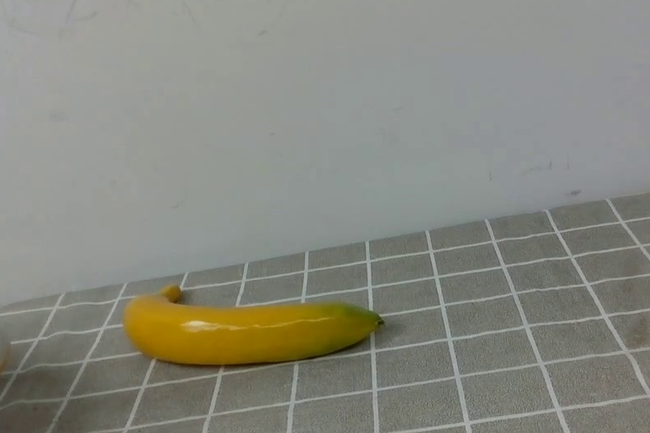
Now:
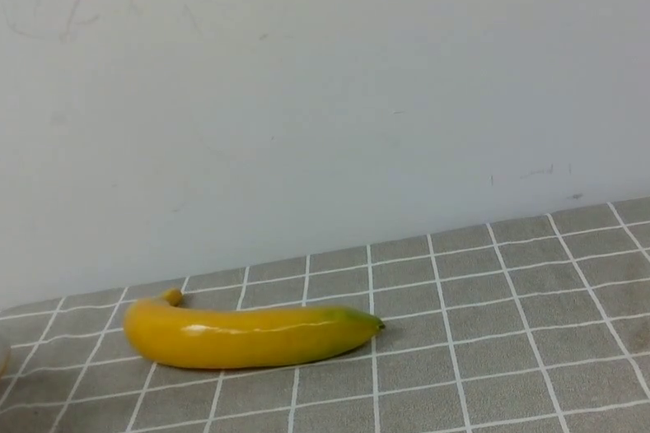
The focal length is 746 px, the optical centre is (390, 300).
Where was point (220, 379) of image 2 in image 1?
[219, 375]
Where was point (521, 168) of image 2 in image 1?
[519, 164]
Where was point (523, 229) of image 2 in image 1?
[522, 225]
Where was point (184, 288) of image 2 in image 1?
[182, 284]
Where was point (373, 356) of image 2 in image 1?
[372, 352]
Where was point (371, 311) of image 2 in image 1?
[370, 307]
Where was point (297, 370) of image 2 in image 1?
[296, 366]
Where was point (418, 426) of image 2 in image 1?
[416, 422]
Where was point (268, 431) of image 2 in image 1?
[267, 427]
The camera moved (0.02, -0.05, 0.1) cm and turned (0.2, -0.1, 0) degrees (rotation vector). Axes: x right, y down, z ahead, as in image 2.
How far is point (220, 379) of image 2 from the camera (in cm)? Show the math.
In image 1: (219, 375)
Lens distortion: small
Without the rotation = (219, 375) rotated by (-0.2, 0.1, 0) degrees = (220, 378)
Disparity in y = 378 - 379 = -1 px, too small to triangulate
Estimated depth: about 46.6 cm
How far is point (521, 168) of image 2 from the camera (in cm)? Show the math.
In image 1: (519, 164)
Lens distortion: small
Without the rotation = (519, 164) rotated by (-0.2, 0.1, 0) degrees = (520, 167)
Disparity in x = 520 - 521 = -1 px, too small to triangulate
Estimated depth: about 58.1 cm
